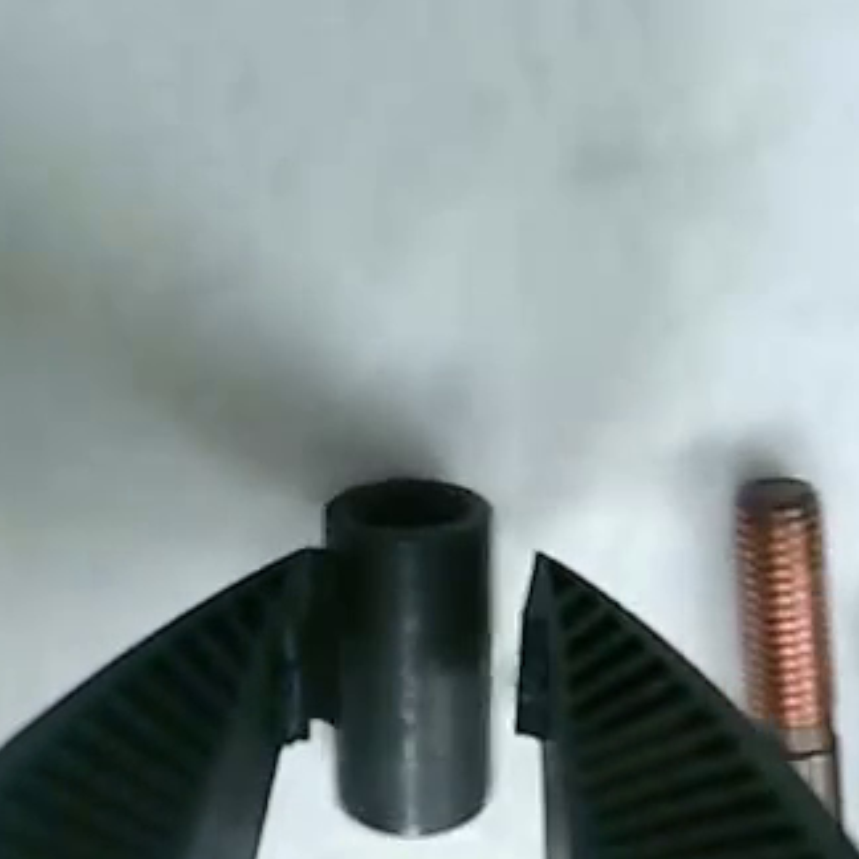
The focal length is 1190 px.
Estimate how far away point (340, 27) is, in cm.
12.4
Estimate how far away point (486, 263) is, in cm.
13.1
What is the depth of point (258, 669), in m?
0.12
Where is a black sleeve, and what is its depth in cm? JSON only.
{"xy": [412, 698], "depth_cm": 12.5}
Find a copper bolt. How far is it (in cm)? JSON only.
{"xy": [783, 608], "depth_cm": 13.6}
